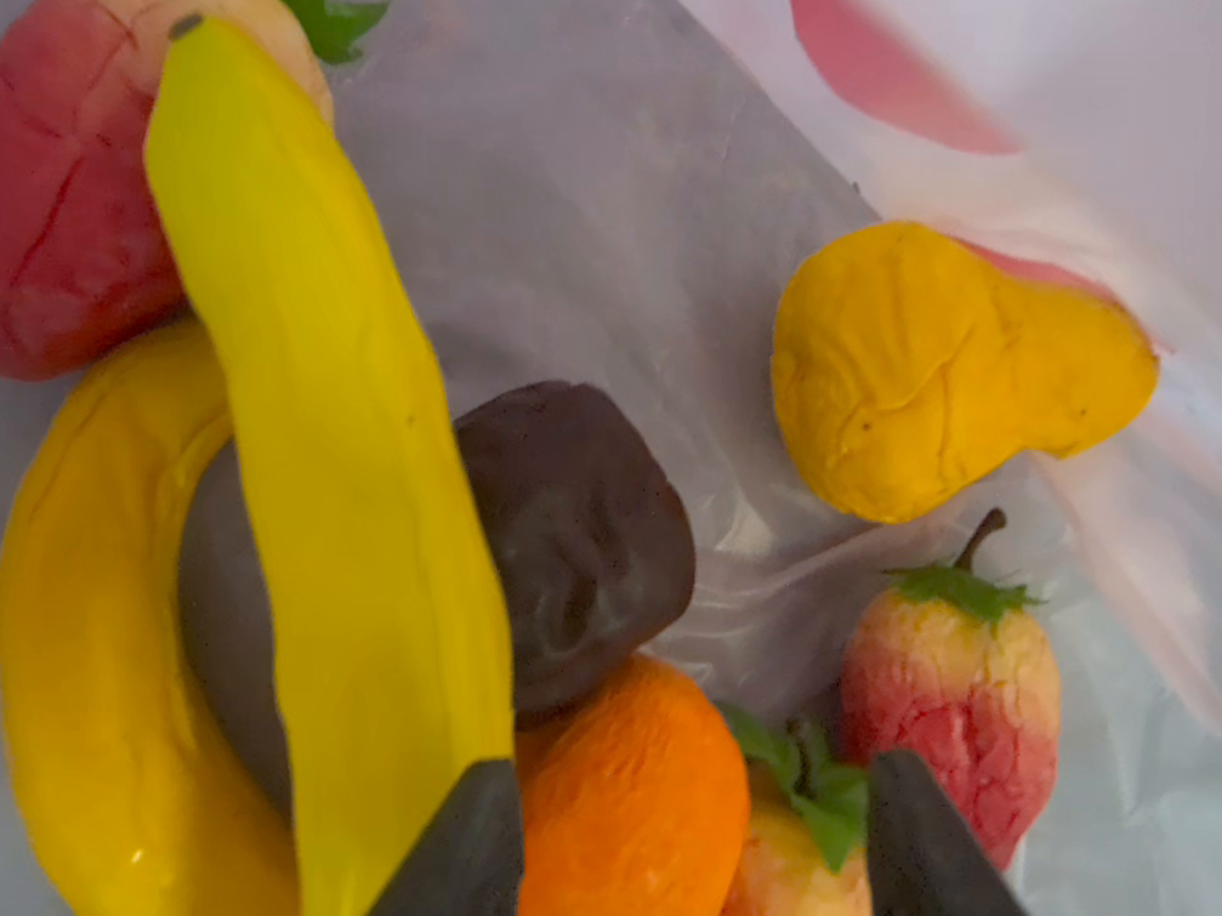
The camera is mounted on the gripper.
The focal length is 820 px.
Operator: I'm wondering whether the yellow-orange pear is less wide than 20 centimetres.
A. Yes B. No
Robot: A
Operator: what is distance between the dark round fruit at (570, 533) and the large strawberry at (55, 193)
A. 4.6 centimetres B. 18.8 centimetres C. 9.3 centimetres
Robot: C
